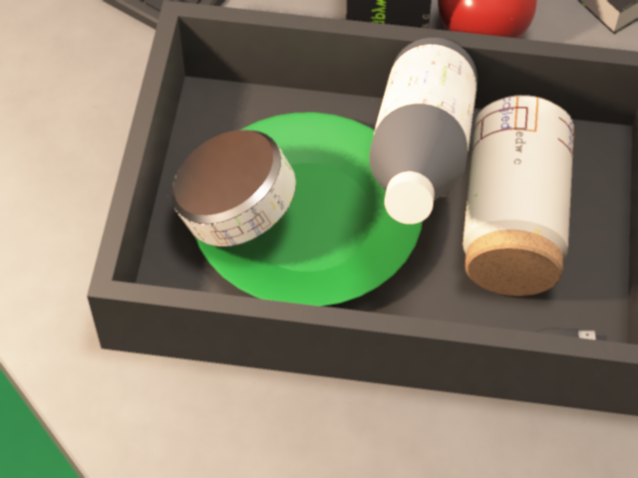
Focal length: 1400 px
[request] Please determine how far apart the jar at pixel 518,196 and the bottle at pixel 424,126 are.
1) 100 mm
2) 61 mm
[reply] 1) 100 mm
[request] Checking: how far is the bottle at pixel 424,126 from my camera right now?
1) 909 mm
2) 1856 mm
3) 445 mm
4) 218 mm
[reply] 1) 909 mm
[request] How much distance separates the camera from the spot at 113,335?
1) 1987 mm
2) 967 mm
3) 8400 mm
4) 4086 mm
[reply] 2) 967 mm
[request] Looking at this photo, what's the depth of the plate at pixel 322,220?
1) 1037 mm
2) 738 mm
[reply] 1) 1037 mm
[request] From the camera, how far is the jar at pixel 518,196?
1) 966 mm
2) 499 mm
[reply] 1) 966 mm
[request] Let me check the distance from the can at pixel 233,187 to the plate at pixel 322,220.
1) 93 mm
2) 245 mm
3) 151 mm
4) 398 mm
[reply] 1) 93 mm
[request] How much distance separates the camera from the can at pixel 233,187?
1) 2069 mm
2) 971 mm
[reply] 2) 971 mm
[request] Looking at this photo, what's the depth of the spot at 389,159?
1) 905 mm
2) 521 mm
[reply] 1) 905 mm
